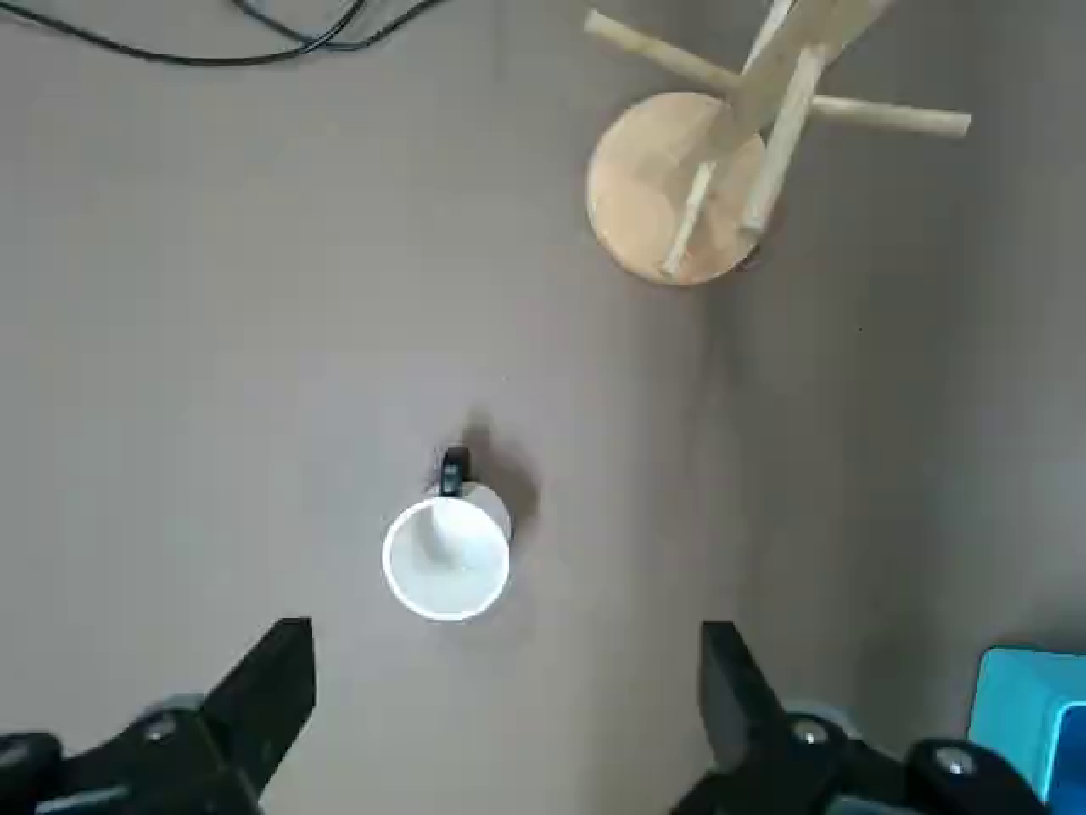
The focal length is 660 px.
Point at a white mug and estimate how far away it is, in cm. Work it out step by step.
Location: (447, 544)
Edges: (409, 606), (496, 494)
Size in pixels = sqrt((496 - 409)**2 + (606 - 494)**2) = 142 px
True size ~ 11.4 cm
Depth = focal length * true size / size in pixels = 660 * 11.4 / 142 = 53.0 cm
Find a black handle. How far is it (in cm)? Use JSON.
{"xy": [459, 459], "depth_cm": 52.6}
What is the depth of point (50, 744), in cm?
9.4
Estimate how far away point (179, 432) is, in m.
0.57
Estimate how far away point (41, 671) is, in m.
0.61
